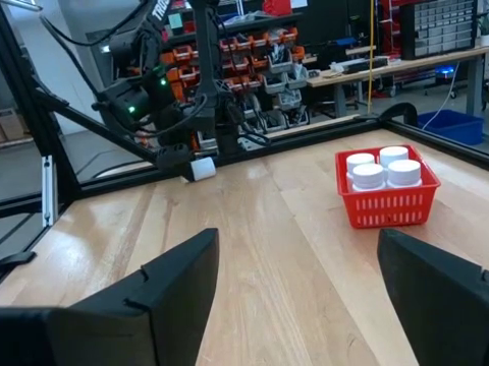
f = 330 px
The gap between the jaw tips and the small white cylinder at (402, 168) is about 13 inches.
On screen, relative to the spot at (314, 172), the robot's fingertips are lower.
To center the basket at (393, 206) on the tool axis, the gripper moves 6 inches to the right and 4 inches down.
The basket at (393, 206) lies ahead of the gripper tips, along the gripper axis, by 10 inches.
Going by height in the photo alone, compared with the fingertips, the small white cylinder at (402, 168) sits higher.
